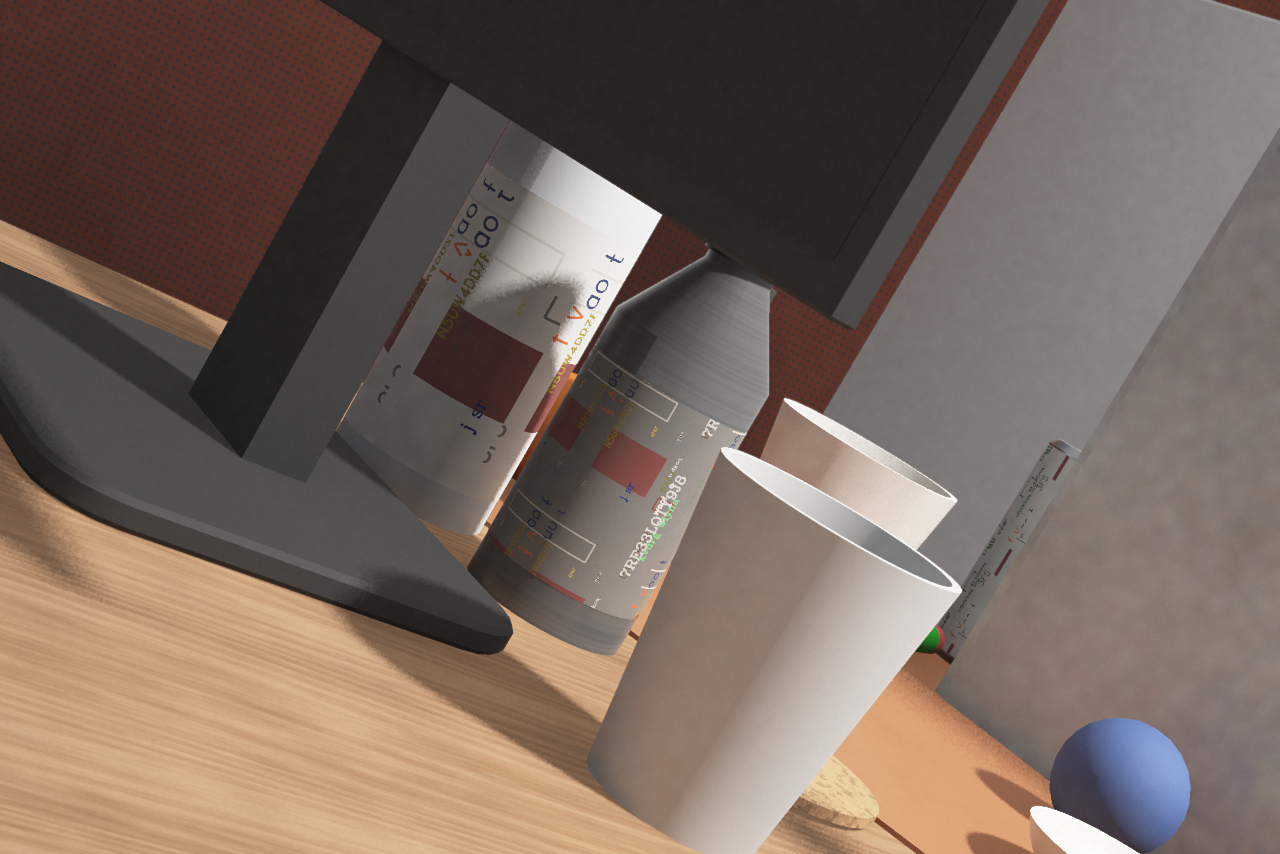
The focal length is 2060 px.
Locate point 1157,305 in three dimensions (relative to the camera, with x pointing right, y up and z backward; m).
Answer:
(0.518, 0.122, -2.063)

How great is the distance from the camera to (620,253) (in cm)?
76.1

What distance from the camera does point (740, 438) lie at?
716 millimetres

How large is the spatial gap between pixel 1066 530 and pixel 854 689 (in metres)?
0.444

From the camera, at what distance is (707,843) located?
0.568 meters

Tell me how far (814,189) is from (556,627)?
267 millimetres

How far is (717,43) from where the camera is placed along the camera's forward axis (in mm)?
527

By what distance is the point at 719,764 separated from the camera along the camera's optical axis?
561 mm

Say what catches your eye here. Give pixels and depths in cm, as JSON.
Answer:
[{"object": "bottle", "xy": [630, 455], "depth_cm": 69.7}, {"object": "cup", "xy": [759, 656], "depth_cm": 55.3}]

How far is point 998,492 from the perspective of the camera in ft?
7.010

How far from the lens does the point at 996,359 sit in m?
2.211

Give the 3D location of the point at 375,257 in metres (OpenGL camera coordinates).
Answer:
(-0.084, 0.054, -0.653)

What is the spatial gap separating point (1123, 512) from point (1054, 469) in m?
0.138

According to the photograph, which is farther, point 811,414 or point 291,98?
point 291,98

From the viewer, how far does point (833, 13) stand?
49.6cm

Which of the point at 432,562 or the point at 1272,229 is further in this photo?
the point at 1272,229

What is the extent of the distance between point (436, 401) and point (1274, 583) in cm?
39.1

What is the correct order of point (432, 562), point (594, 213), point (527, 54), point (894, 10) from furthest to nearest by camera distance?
point (594, 213) → point (432, 562) → point (527, 54) → point (894, 10)
